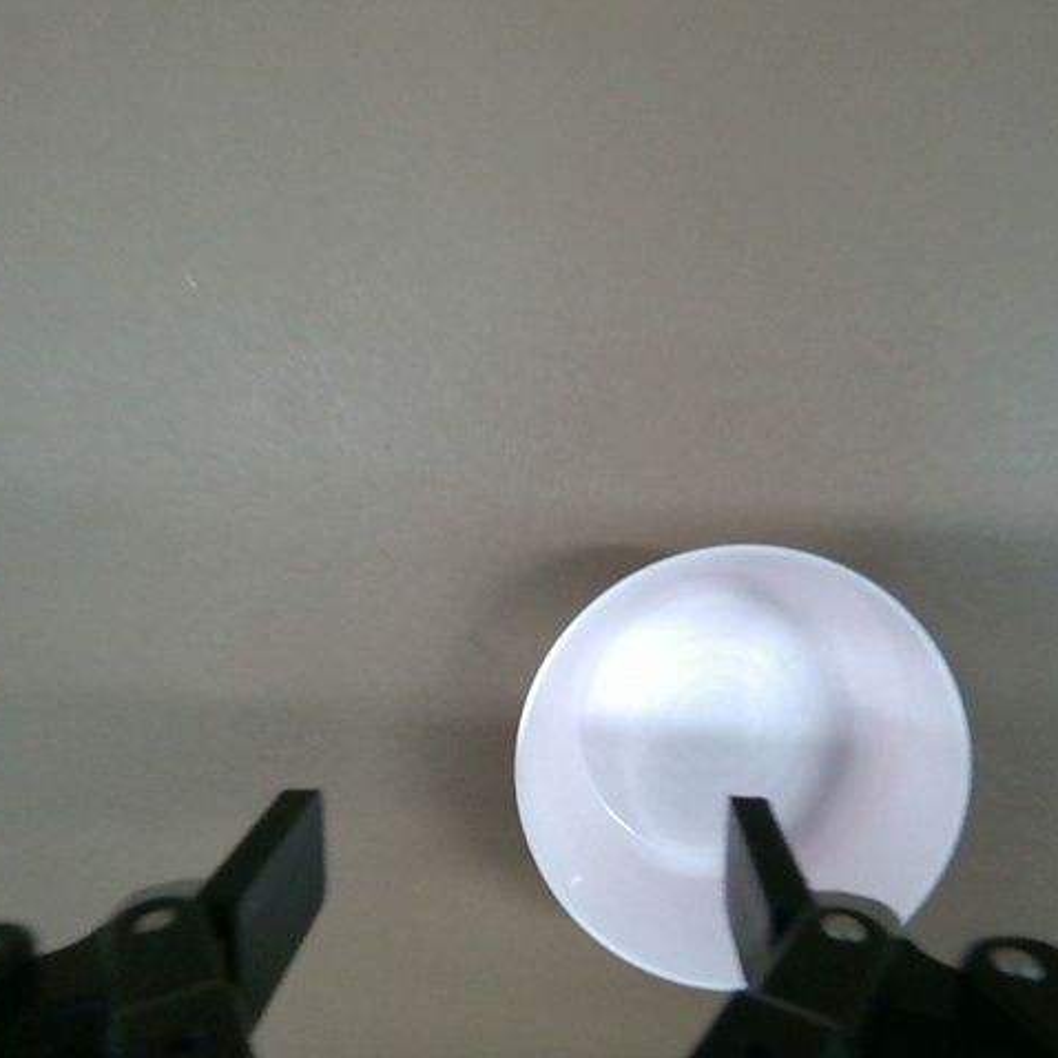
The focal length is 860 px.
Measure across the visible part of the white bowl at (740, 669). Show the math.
Actual size ≈ 12.3 cm
Edges: (530, 842), (948, 673)
Size in pixels = sqrt((948 - 530)^2 + (842 - 673)^2) = 451 px
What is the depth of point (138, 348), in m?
0.260
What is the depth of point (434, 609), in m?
0.265
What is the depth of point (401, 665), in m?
0.266
